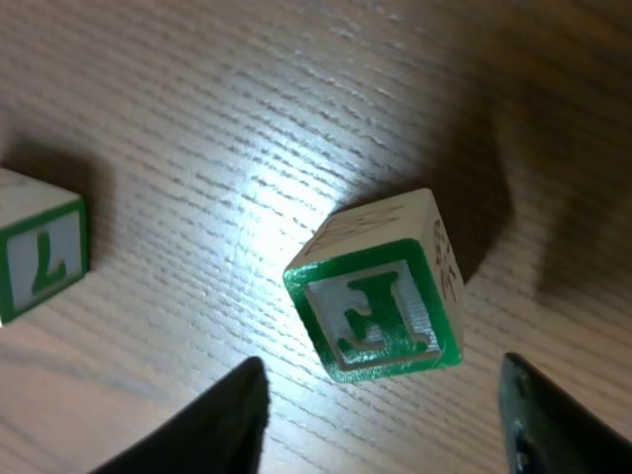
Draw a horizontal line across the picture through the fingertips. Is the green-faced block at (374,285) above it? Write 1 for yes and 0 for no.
1

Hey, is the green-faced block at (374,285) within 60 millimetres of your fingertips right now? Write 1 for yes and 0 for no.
1

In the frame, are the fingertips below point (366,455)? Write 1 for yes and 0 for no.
0

